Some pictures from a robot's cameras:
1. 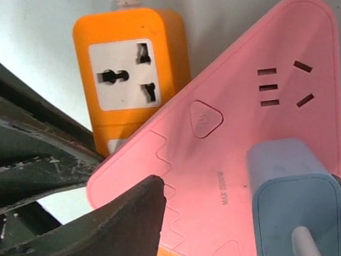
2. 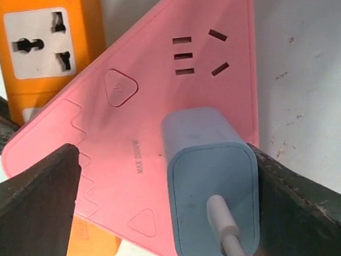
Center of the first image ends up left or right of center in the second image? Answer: left
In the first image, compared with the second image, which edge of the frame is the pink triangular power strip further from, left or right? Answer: left
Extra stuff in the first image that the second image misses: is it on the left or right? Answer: left
